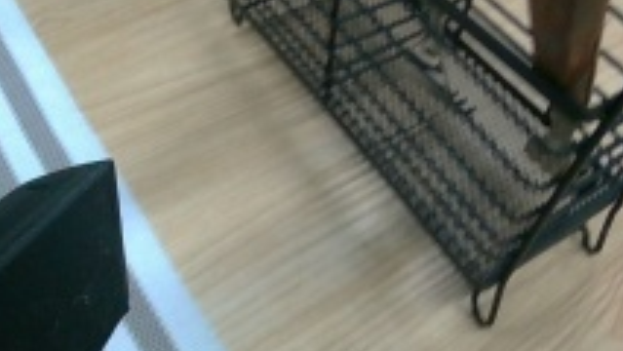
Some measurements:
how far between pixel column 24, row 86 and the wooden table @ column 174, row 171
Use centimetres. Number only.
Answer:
8.9
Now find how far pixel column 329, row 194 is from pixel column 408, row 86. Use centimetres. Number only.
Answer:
7.7
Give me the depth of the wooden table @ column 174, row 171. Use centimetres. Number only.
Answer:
28.7
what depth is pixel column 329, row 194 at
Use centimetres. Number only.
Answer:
28.2
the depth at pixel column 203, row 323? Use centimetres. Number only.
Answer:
24.8
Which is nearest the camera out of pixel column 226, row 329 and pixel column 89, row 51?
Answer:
pixel column 226, row 329
